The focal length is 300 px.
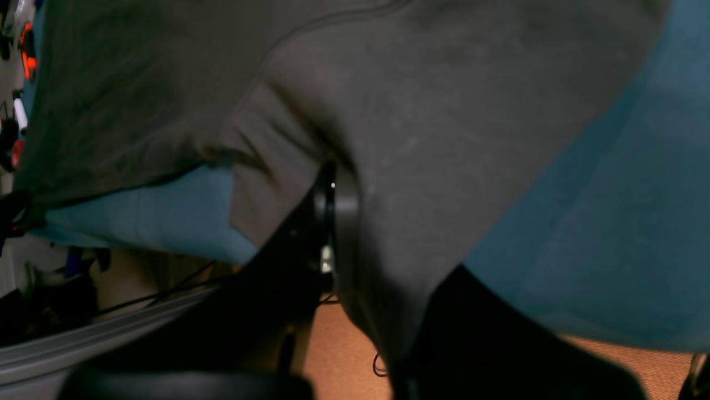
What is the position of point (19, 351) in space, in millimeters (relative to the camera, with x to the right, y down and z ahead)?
(-289, 129, 254)

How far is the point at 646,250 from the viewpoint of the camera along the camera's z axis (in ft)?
0.330

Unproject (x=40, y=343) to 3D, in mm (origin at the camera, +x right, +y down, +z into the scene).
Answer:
(-280, 126, 264)

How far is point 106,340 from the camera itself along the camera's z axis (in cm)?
27.7

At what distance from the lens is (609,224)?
0.345 feet

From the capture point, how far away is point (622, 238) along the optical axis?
104 millimetres

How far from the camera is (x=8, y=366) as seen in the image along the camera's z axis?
0.788 ft

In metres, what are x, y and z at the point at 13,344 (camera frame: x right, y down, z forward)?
(-0.301, 0.127, 0.260)

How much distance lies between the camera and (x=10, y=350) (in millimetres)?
253

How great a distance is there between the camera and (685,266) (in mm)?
95

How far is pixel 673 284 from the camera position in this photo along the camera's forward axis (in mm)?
97

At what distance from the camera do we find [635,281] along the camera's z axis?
0.334ft
